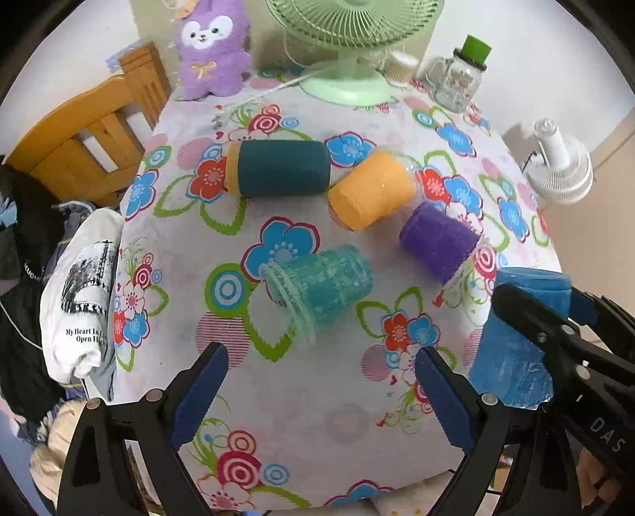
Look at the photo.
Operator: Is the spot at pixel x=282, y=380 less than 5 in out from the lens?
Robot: no
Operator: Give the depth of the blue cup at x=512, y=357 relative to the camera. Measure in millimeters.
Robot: The depth is 94 mm.
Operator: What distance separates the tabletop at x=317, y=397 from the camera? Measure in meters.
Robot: It's 0.218 m away.
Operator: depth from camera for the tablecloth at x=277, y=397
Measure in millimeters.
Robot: 214 mm, roughly.
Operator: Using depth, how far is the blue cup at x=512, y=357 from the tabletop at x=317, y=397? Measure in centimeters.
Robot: I'd say 17.8 cm.
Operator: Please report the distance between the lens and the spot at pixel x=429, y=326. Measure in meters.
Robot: Looks like 0.246 m.
